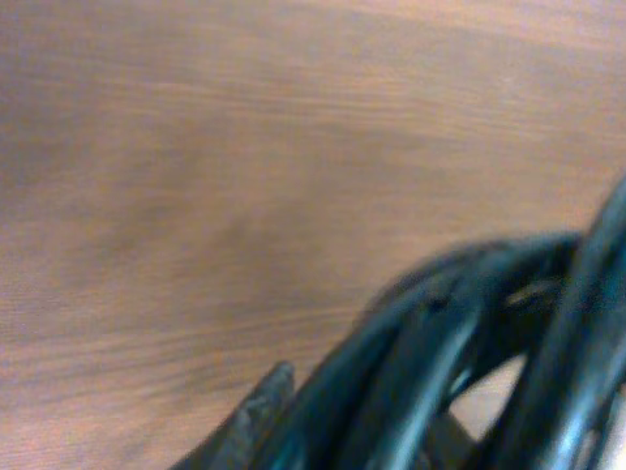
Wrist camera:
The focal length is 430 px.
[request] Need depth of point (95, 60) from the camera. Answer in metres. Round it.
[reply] Approximately 0.28 m.
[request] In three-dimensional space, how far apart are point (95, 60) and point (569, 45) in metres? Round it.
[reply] Approximately 0.41 m.
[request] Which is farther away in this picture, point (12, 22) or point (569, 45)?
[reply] Point (569, 45).
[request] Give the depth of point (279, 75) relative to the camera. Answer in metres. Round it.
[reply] Approximately 0.31 m.
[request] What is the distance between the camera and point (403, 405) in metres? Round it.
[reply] Approximately 0.07 m.
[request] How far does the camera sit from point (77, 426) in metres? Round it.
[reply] Approximately 0.23 m.
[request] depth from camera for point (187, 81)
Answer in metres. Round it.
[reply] Approximately 0.29 m.
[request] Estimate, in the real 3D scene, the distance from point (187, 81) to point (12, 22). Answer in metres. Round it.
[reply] Approximately 0.11 m.
